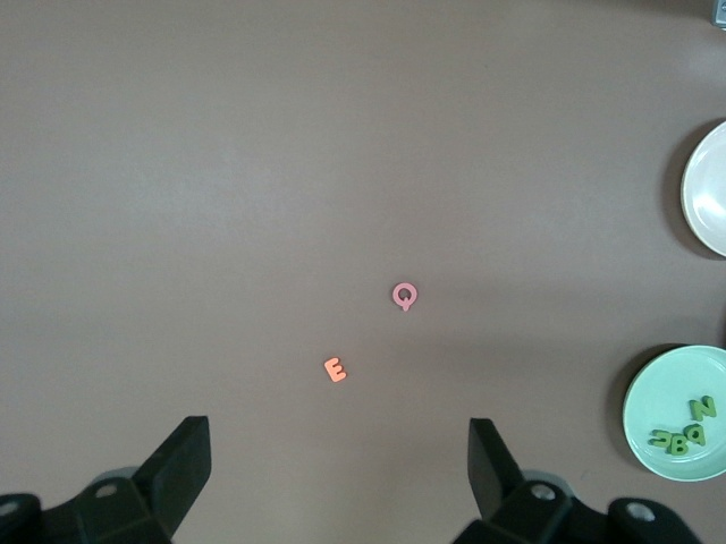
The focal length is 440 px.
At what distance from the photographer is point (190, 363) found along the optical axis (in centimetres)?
62.1

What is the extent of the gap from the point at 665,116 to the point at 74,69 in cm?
80.4

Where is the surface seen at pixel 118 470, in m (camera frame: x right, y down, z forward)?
(-0.349, 0.273, 0.612)

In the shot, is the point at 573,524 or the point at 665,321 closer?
the point at 573,524

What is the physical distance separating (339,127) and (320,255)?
17.6 centimetres

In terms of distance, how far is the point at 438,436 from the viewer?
63.8 cm

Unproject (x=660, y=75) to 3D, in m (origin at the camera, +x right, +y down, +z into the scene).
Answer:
(0.402, -0.276, 0.596)

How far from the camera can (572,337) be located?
2.061 feet

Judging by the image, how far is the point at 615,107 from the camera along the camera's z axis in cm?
59.9

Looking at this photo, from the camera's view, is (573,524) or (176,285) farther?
(176,285)

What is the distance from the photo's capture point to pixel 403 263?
2.013 feet

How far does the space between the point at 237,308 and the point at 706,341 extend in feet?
2.22

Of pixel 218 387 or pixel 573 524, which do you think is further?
pixel 218 387

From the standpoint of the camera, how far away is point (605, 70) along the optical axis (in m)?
0.59

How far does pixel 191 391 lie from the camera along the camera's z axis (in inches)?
24.62

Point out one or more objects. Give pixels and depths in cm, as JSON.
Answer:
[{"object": "green plate", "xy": [655, 391], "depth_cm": 63.3}]

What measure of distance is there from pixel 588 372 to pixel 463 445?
0.690 ft

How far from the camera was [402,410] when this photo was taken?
63.4 cm
